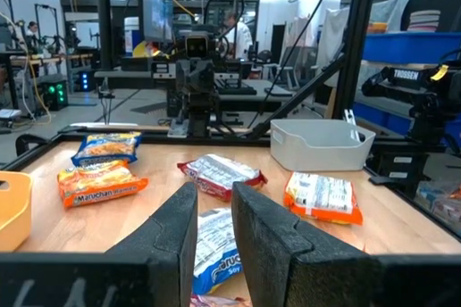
1. In this wrist-cam shot, is the red-and-yellow packet at column 94, row 183 on the left or the right side of the fingers?
Left
2. Is the red-and-yellow packet at column 94, row 183 beyond where the jaws end up after a 200 millimetres advance along their pointing direction? Answer yes or no.
Yes
